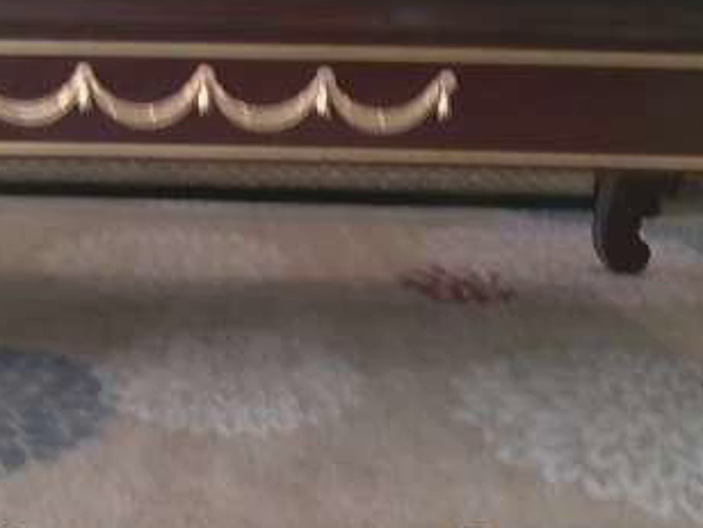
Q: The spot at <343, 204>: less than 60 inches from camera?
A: Nope
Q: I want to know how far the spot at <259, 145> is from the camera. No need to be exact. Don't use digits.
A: Thirty-four inches
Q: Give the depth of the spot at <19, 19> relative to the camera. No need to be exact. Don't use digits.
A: Thirty-one inches
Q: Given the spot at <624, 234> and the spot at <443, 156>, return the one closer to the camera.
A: The spot at <443, 156>
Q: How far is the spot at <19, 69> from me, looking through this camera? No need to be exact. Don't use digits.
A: Thirty-one inches
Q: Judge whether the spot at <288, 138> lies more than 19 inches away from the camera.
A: Yep
